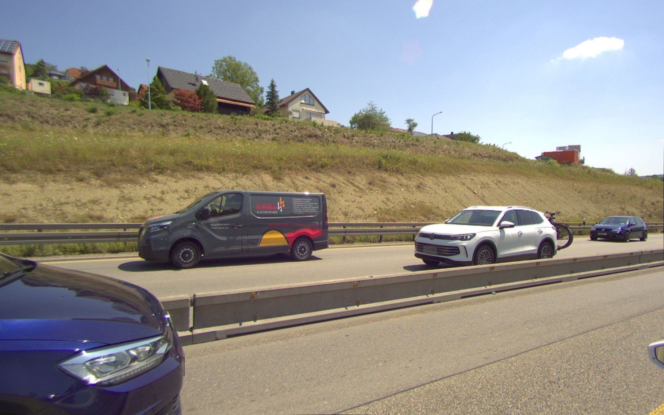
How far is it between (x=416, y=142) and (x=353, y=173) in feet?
83.9

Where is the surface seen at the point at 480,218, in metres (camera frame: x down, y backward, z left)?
(0.24, -10.53, -4.53)

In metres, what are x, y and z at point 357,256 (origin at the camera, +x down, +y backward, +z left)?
(1.35, -10.34, -0.70)

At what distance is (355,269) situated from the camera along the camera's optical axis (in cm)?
794

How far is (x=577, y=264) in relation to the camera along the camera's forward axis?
823cm

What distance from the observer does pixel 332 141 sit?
1563 inches

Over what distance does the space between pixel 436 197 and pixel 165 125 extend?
26.0 meters

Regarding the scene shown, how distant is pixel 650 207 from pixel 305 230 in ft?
184

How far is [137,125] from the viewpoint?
1246 inches

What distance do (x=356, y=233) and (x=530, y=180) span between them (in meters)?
32.2

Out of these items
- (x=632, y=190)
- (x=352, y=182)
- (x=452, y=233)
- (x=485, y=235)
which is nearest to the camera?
(x=485, y=235)

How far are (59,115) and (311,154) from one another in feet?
74.8

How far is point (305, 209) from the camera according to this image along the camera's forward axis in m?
9.85

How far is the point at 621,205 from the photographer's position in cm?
4255

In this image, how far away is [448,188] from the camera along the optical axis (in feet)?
94.1

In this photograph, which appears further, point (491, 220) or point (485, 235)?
point (491, 220)

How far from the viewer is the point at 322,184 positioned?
2164cm

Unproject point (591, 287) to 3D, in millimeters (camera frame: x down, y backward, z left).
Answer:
(1457, -6631, -5002)

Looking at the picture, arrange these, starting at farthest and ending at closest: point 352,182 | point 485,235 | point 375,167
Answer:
point 375,167 > point 352,182 > point 485,235

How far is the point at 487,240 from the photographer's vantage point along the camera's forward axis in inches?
326

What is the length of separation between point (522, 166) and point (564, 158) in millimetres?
42872

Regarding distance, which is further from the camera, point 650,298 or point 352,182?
point 352,182

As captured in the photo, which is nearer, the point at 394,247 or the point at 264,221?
the point at 264,221
